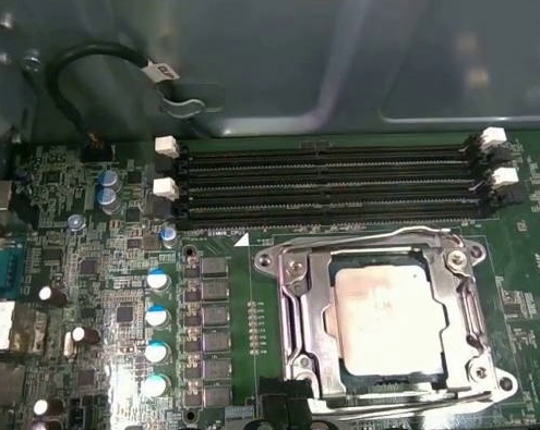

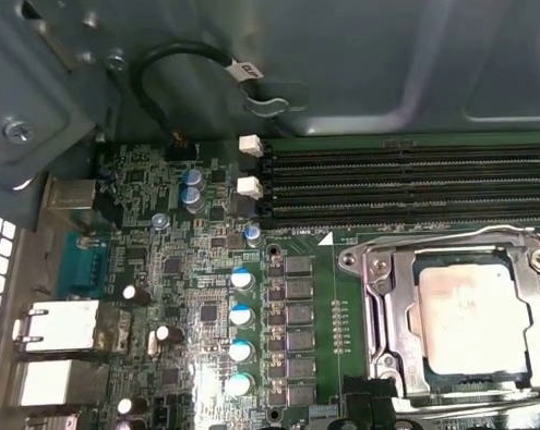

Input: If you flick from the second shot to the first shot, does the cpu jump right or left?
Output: left
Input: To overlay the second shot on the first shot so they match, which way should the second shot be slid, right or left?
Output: left
